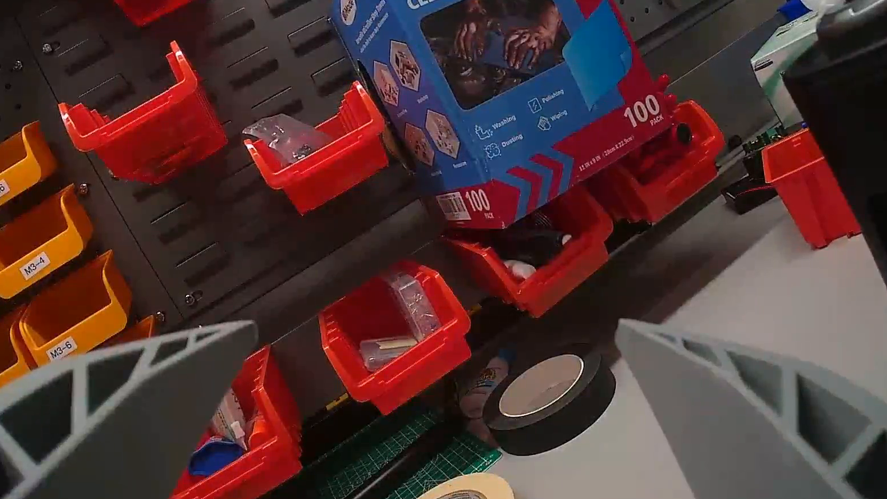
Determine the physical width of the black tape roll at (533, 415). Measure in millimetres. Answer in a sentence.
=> To fit around the black tape roll at (533, 415), the fingers should spread 105 millimetres.
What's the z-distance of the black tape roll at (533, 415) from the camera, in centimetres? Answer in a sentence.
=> Along the camera's viewing axis, the black tape roll at (533, 415) is 41.3 centimetres out.
